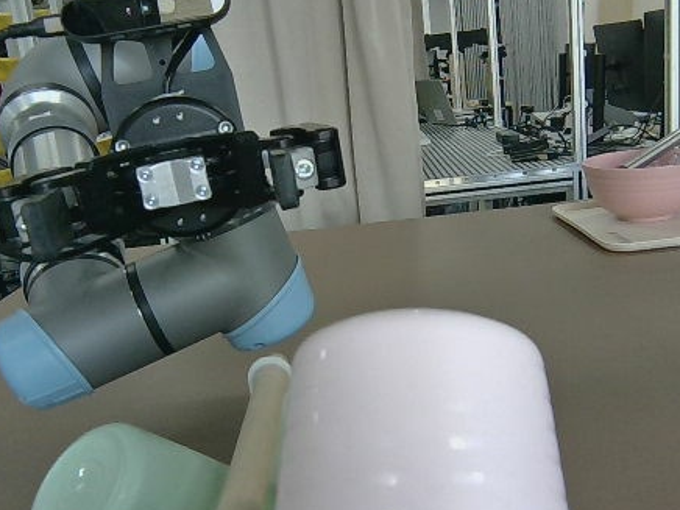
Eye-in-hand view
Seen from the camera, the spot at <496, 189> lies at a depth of 1974mm.
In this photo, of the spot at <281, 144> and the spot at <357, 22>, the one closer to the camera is the spot at <281, 144>.
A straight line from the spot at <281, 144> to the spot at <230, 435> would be 398mm long.
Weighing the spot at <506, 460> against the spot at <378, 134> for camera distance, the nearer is the spot at <506, 460>.
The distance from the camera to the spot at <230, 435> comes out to 636mm.
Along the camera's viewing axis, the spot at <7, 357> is 424mm out.
